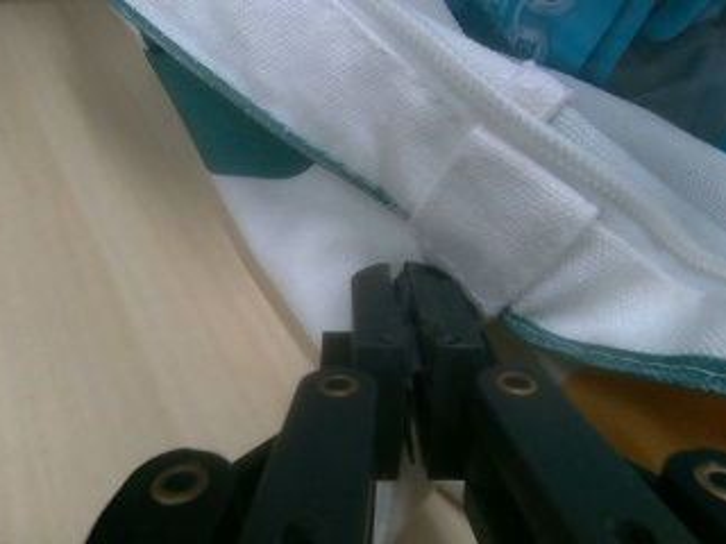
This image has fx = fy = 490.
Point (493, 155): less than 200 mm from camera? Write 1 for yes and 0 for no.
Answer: 1
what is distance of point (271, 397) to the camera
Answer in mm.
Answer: Roughly 125 mm.
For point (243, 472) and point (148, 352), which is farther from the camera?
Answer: Point (148, 352).
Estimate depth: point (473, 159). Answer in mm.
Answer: Roughly 85 mm.
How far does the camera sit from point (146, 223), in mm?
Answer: Roughly 142 mm.
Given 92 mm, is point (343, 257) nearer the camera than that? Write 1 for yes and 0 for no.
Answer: 0
